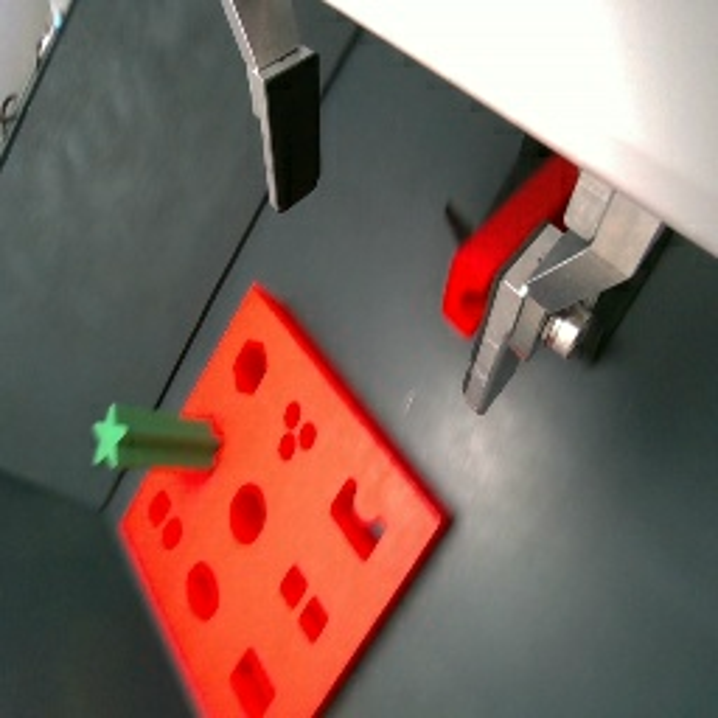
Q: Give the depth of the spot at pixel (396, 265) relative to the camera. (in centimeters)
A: Depth: 40.0 cm.
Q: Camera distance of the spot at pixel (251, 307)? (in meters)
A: Roughly 0.401 m from the viewpoint.
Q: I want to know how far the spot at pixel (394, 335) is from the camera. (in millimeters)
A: The depth is 392 mm.
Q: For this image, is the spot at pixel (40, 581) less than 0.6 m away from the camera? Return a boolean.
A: True
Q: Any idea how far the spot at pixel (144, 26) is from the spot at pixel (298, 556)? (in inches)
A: Best guess: 15.2 in.
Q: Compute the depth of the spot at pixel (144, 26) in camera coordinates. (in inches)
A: 15.9 in or so.
